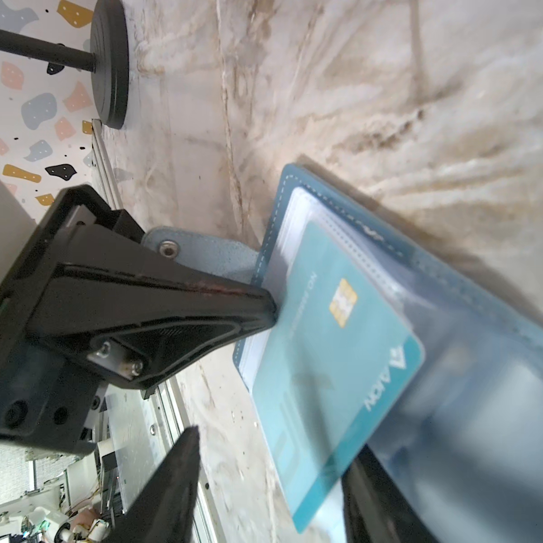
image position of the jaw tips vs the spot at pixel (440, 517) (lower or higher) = higher
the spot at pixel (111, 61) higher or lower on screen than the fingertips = higher
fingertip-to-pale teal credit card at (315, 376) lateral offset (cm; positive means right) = 1.4
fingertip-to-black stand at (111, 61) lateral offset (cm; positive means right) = -15.1
